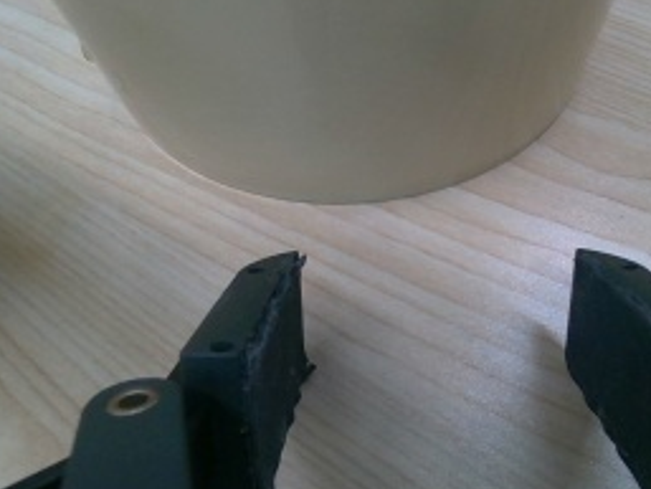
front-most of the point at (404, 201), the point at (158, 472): the point at (158, 472)
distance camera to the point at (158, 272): 124 mm
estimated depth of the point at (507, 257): 117 mm
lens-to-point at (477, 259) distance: 117 mm
